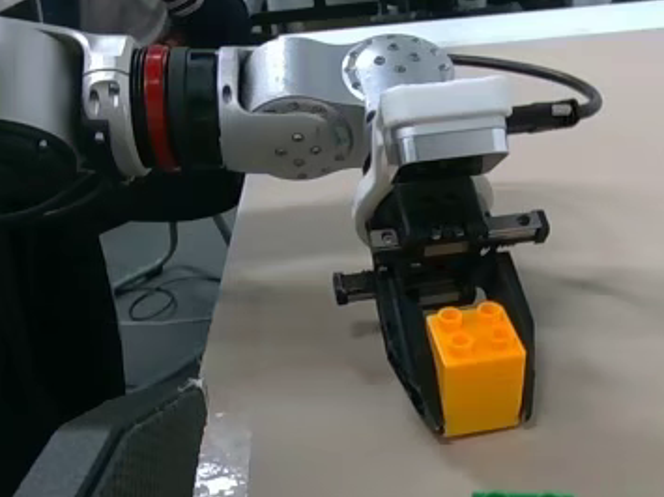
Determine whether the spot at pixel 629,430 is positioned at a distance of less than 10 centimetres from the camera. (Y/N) N.
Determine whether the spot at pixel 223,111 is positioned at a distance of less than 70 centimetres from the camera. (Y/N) Y.
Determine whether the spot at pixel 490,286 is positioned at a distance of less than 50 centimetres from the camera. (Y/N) Y.
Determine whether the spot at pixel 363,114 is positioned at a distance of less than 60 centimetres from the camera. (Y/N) Y.
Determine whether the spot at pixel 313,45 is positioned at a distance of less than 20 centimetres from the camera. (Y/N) N.
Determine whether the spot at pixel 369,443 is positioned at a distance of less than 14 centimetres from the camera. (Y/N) N.
